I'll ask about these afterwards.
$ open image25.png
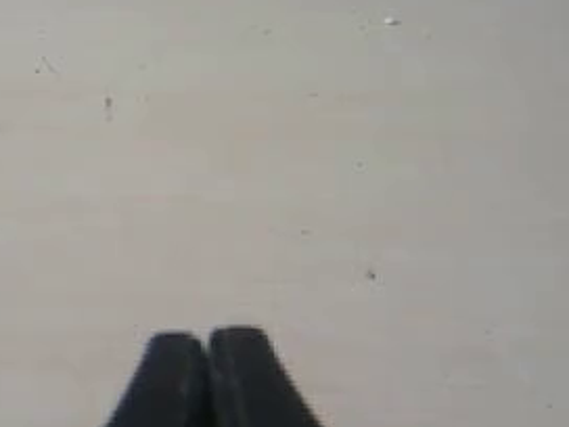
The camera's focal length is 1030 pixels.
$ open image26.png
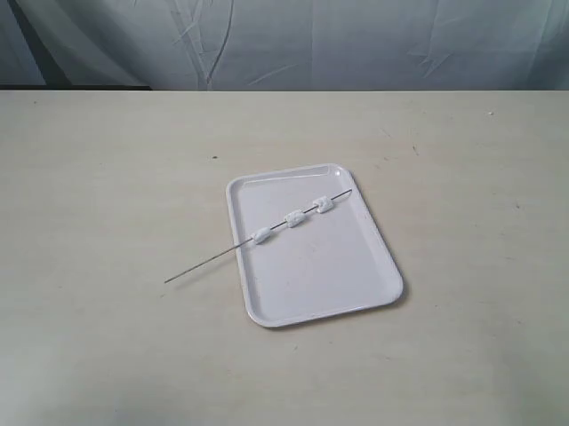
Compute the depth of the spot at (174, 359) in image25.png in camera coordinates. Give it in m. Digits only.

0.109

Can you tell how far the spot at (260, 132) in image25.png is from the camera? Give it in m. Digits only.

0.507

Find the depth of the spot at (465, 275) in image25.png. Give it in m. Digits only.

0.424

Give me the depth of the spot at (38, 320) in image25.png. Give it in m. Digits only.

0.394

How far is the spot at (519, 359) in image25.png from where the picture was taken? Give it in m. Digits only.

0.387

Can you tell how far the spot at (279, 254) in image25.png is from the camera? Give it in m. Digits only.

0.431

